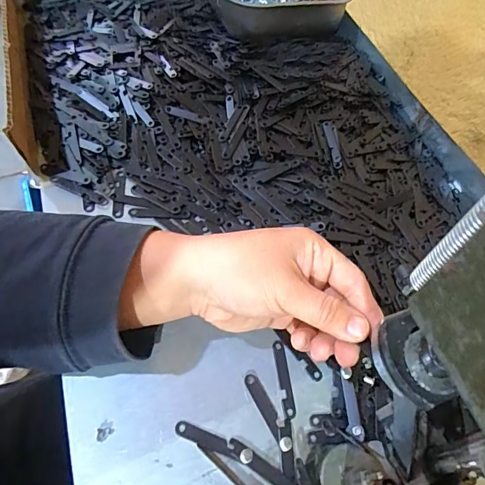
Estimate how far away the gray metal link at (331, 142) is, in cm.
42.6
